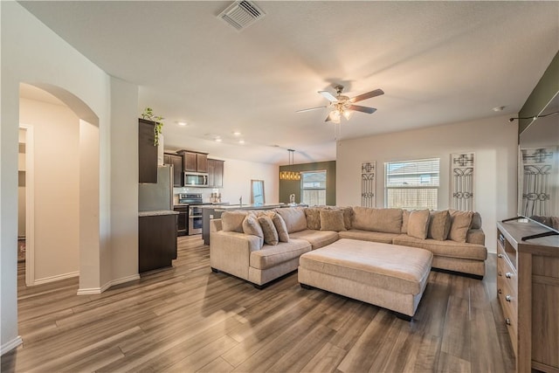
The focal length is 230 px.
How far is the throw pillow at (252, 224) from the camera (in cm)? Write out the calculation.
Opposite edges: (253, 213), (262, 239)
True size: about 37.9 cm
Size in pixels = sqrt((262 - 253)^2 + (239 - 213)^2) = 28 px
Depth = focal length * true size / size in pixels = 230 * 37.9 / 28 = 311.3 cm
